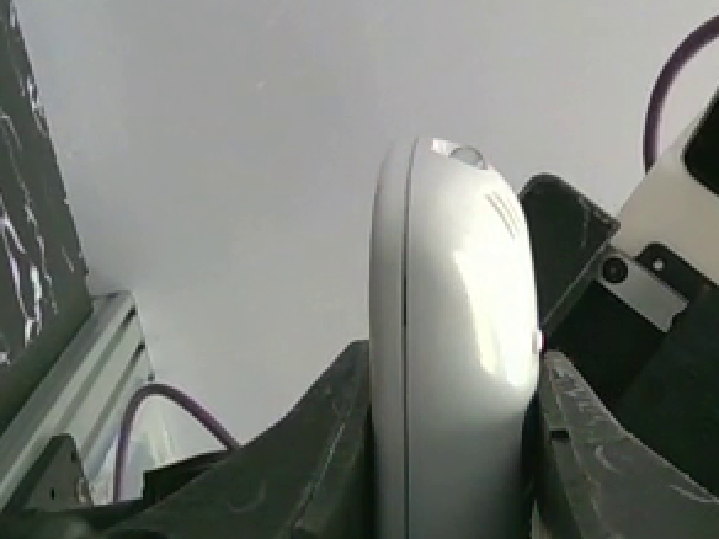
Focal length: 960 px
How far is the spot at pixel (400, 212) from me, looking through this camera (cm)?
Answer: Somewhere near 11.1 cm.
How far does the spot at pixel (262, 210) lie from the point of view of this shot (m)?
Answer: Roughly 0.759 m.
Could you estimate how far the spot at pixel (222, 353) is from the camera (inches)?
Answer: It's about 31.6 in away.
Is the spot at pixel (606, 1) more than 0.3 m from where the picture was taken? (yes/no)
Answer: yes
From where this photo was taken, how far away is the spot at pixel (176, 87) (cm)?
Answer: Looks like 72.6 cm.
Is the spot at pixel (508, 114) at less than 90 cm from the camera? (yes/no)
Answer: yes
